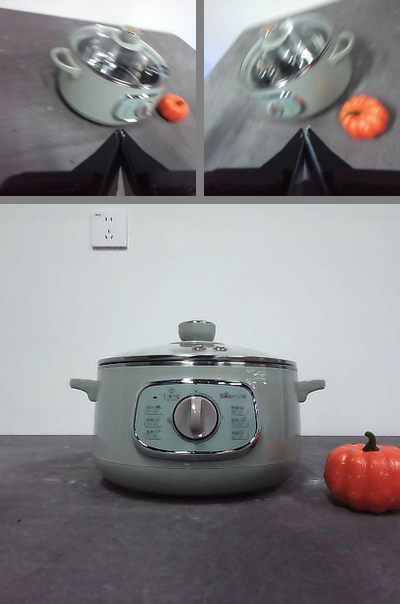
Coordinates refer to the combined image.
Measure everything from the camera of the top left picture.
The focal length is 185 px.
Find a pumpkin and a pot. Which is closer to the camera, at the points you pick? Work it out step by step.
Pumpkin: pixel (173, 107), depth ≈ 50.3 cm
Pot: pixel (92, 98), depth ≈ 36.1 cm
Comparison: 36.1 < 50.3
Answer: pot
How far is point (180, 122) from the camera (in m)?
0.539
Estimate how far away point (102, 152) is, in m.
0.096
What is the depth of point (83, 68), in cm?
34.3
